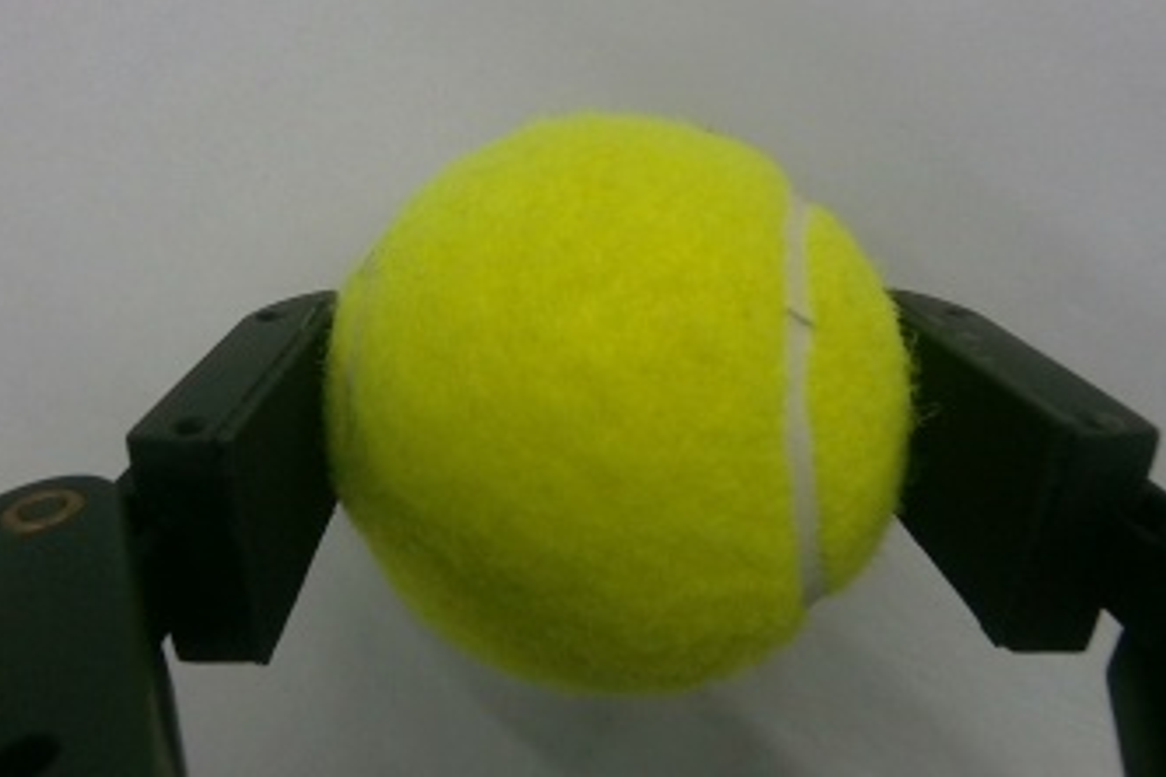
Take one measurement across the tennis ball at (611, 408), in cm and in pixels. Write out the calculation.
True span ≈ 5.8 cm
Endpoints: (414, 606), (812, 207)
Span in pixels = √((812 - 414)² + (606 - 207)²) = 564 px
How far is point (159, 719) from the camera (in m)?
0.05
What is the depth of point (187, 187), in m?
0.13
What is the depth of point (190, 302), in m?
0.13
